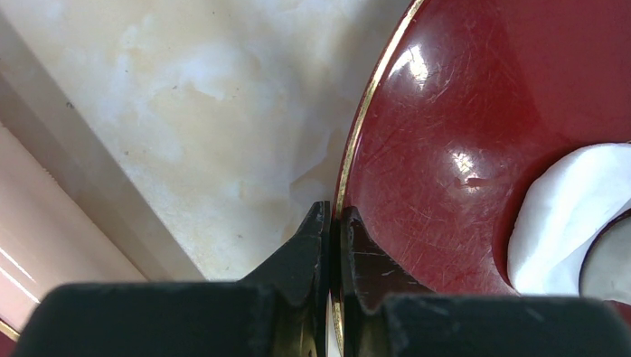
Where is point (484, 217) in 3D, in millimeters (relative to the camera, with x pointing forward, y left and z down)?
(163, -72, 16)

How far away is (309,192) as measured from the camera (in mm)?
152

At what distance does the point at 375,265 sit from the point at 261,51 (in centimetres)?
8.6

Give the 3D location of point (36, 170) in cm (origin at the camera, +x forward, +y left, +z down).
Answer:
(12.3, 8.5, -0.3)

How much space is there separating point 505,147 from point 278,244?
9.9 centimetres

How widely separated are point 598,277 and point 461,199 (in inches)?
2.98

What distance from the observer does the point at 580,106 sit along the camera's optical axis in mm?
156

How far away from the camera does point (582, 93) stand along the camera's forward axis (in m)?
0.15

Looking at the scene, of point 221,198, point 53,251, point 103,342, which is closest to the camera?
point 103,342

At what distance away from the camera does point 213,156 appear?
0.14m

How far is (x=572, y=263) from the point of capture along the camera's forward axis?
17.1 centimetres

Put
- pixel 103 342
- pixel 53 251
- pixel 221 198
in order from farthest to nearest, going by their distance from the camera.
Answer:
pixel 221 198, pixel 53 251, pixel 103 342

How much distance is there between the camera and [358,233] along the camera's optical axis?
0.360 ft

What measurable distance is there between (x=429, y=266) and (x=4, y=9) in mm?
174

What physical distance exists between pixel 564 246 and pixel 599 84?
70 millimetres

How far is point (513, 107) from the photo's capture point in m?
0.15

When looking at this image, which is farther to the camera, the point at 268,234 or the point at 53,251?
the point at 268,234

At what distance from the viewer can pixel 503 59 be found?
0.471 ft

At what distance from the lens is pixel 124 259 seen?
142 mm

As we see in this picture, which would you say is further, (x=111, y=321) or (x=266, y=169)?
(x=266, y=169)

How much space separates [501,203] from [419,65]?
0.07 meters

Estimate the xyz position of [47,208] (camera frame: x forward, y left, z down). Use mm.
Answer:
(123, 82, 9)
